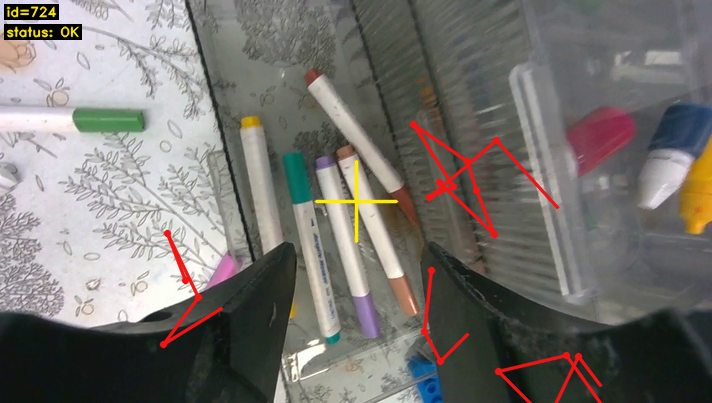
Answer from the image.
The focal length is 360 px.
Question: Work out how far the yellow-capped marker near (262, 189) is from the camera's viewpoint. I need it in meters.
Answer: 0.218

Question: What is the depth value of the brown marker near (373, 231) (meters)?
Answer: 0.233

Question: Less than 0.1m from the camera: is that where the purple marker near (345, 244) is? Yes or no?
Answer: no

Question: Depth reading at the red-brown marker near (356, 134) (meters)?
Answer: 0.227

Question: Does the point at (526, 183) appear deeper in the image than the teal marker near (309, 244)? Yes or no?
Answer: no

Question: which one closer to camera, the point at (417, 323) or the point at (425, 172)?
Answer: point at (425, 172)

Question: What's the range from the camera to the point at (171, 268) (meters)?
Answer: 0.214

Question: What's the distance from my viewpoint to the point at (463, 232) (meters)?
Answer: 0.156

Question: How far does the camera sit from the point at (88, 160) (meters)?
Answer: 0.197

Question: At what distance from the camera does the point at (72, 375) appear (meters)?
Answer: 0.040

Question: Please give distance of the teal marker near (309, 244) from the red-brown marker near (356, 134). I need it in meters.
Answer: 0.074

